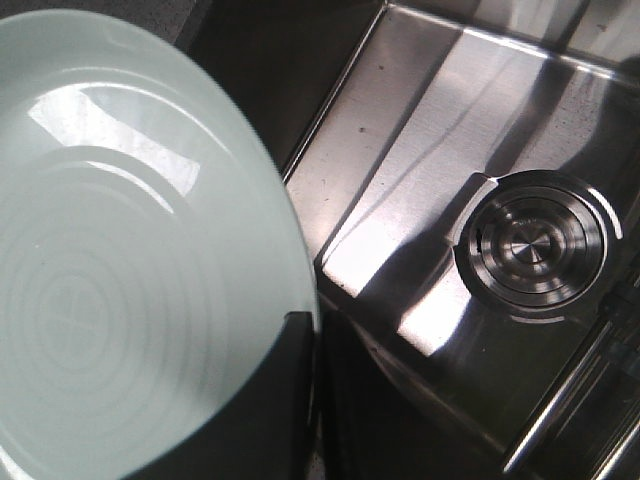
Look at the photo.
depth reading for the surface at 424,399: 18.5 in.
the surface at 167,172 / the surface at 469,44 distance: 17.8 in.
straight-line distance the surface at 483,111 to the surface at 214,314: 16.9 in.
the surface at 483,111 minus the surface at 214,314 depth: 13.9 in.
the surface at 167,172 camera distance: 6.2 in.
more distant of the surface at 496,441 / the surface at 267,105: The surface at 267,105.
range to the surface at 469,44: 20.5 in.
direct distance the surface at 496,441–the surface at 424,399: 2.7 in.
